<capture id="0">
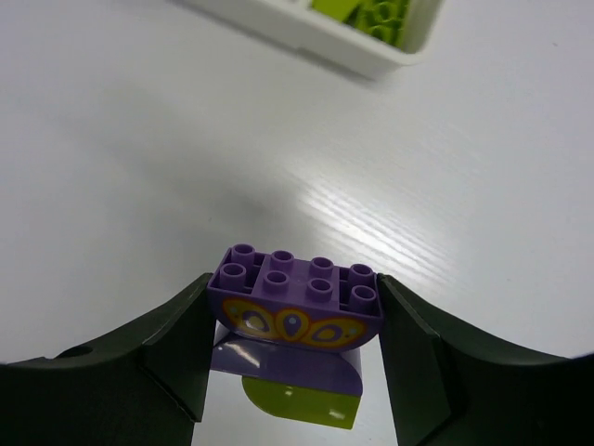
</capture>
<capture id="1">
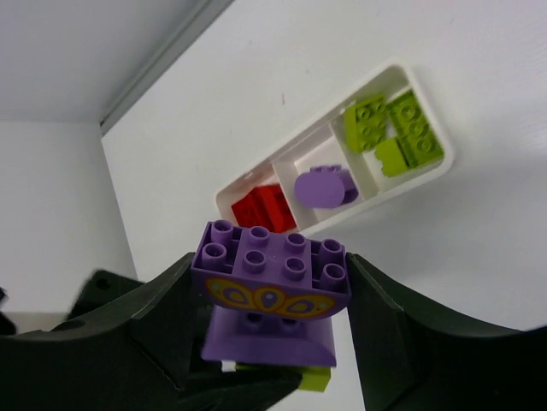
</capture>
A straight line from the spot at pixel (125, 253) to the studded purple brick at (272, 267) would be 33.0 inches long.
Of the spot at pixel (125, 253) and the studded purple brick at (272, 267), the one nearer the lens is the studded purple brick at (272, 267).
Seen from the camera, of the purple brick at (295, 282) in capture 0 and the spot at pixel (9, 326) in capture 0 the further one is the spot at pixel (9, 326) in capture 0.
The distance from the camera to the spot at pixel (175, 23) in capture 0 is 10.2 inches.
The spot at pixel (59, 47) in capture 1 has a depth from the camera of 20.5 inches.
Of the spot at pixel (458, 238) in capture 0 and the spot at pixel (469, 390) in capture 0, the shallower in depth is the spot at pixel (469, 390) in capture 0.
